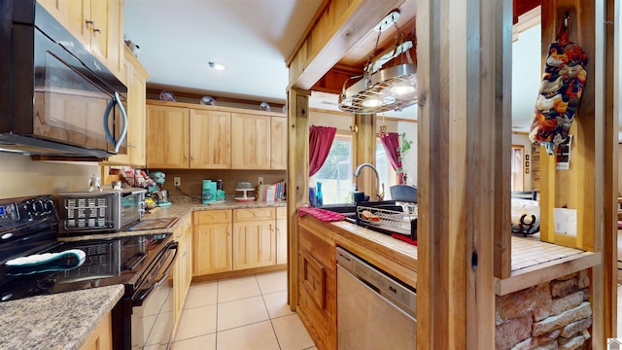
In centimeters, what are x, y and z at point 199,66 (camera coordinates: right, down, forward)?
(-117, -114, 247)

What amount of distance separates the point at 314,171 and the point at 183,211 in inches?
81.9

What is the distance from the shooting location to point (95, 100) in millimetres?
1060

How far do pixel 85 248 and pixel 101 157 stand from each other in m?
0.56

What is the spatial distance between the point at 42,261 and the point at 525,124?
7312 mm

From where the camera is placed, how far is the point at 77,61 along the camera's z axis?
928 millimetres

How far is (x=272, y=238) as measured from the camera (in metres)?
3.13

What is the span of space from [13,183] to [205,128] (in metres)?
1.98

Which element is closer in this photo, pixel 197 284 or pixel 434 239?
pixel 434 239

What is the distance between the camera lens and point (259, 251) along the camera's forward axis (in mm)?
3062

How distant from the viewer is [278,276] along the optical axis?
120 inches

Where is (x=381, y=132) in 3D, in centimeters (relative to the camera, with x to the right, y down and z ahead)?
(133, -80, 443)

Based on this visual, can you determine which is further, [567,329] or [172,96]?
[172,96]

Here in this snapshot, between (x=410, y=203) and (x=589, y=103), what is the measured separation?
1143 mm

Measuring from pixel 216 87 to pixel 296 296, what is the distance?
8.81 ft

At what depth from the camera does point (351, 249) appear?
1.31 metres

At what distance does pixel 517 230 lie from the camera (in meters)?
1.17

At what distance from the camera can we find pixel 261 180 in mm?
3688

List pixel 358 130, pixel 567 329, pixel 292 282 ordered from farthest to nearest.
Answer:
1. pixel 358 130
2. pixel 292 282
3. pixel 567 329

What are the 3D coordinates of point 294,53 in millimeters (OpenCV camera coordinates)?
(-143, -1081, 2098)

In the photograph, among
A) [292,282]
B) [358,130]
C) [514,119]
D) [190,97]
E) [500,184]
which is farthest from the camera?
[514,119]

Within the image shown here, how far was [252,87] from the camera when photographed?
3.05 metres

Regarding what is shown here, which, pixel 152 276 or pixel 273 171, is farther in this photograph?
pixel 273 171
